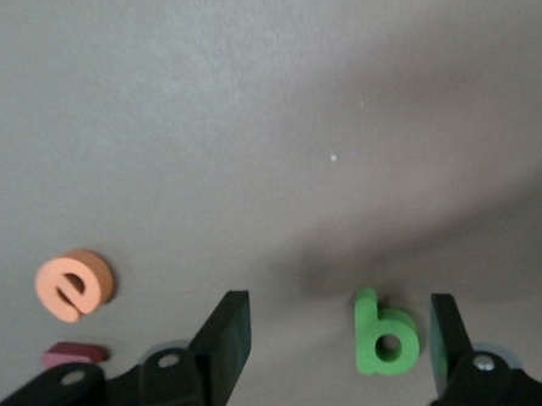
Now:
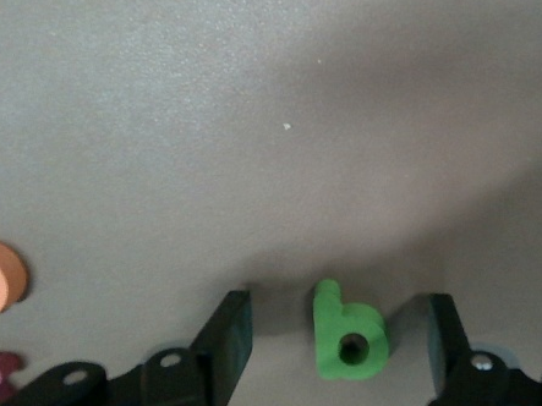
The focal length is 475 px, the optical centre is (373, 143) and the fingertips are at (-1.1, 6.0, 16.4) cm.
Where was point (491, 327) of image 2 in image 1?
[508, 325]
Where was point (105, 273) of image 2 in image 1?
[177, 279]
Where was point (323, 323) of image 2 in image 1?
[362, 325]
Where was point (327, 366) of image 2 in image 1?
[365, 362]
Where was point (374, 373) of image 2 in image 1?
[407, 369]
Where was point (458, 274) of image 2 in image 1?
[480, 275]
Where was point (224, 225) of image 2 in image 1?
[276, 236]
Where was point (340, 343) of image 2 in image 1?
[377, 342]
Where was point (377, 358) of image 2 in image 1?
[409, 356]
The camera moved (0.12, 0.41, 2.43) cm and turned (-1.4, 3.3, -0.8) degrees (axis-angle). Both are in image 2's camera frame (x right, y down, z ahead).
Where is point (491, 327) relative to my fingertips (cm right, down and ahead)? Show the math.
Match in image 1: (508, 325)
Lens distortion: small, but the point shifts too little to triangulate reliably
Depth by eye ≈ 16.0 cm
Right of the camera = (x − centre x) × depth / focal length = (491 − 373) × 16.0 / 475 = 4.0 cm
Down from the camera = (y − centre y) × depth / focal length = (327 − 143) × 16.0 / 475 = 6.2 cm
From the fingertips = (right, down, depth) − fingertips = (4.0, 6.2, 16.0) − (-1.1, 6.0, 16.4) = (5.1, 0.2, -0.4) cm
Would closing now pinch that exact spot? no
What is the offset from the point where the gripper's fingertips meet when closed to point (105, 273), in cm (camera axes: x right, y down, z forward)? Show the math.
Match in image 1: (177, 279)
Lens distortion: small
With the camera's turn undone = (177, 279) rotated by (1.4, -3.3, 0.8) degrees = (144, 267)
Parallax in x = 144 − 105 = 39 px
Pixels from centre = 144 − 373 = -229 px
Depth = (focal length × move right − pixels from centre × move ahead) / parallax = (475 × 0.12 − (-229) × 2.43) / 39 = (57 − (-556.47)) / 39 = 613.47 / 39 = 15.7 cm
Right of the camera = (x − centre x) × depth / focal length = (105 − 373) × 15.7 / 475 = -8.9 cm
Down from the camera = (y − centre y) × depth / focal length = (273 − 143) × 15.7 / 475 = 4.3 cm
From the fingertips = (right, down, depth) − fingertips = (-8.9, 4.3, 15.7) − (-1.1, 6.0, 16.4) = (-7.8, -1.7, -0.7) cm
Would closing now pinch that exact spot? no
